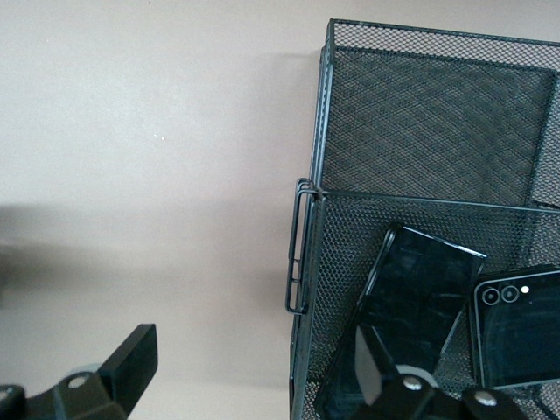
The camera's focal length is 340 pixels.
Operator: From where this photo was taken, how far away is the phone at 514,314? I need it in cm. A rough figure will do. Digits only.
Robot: 24
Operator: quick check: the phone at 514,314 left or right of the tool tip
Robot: right
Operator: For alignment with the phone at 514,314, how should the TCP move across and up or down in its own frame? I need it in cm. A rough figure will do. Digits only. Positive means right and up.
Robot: [17, -2]
